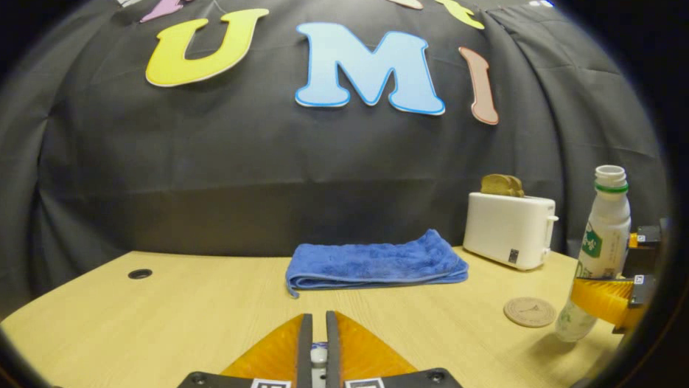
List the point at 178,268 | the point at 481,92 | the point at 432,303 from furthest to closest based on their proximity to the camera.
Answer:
the point at 481,92
the point at 178,268
the point at 432,303

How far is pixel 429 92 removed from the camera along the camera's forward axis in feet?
1.86

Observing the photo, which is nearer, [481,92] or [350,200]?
[350,200]

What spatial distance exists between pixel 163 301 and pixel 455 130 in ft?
2.60

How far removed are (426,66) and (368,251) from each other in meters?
0.61

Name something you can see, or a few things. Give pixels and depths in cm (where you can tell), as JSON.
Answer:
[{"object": "coaster", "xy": [529, 312]}, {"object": "folded blue towel", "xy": [376, 262], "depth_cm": 44.1}, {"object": "teapot lid", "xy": [318, 352], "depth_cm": 6.9}]

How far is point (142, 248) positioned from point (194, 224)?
215 millimetres

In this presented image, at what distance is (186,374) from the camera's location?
0.417ft

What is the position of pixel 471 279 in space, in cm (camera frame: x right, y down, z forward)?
(26.6, 18.8, 39.9)

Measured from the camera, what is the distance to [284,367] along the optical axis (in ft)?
0.19

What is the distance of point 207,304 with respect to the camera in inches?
11.19

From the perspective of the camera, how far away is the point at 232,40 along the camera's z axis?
0.46 meters

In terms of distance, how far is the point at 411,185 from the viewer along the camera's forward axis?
1.852 ft

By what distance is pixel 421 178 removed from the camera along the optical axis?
0.57 metres

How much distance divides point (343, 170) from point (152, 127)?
502 millimetres

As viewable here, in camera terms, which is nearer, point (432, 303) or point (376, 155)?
point (432, 303)

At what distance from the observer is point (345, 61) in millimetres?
525

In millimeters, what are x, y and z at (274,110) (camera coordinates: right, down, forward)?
(-155, -223, 498)
